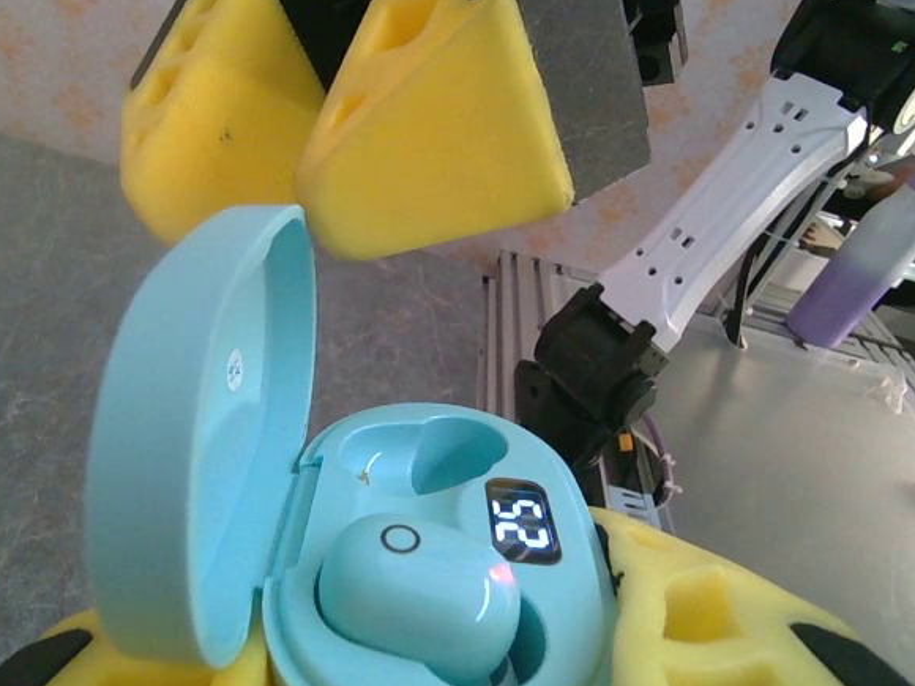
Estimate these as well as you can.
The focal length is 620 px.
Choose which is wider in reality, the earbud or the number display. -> the earbud
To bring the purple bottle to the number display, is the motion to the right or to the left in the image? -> left
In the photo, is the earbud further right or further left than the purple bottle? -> left
